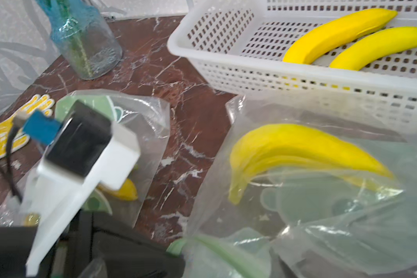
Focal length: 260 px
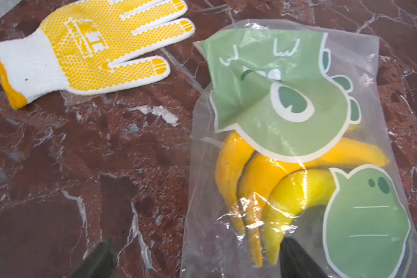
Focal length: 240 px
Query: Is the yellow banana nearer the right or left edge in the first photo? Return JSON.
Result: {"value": "right"}
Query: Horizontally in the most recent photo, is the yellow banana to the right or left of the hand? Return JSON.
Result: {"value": "right"}
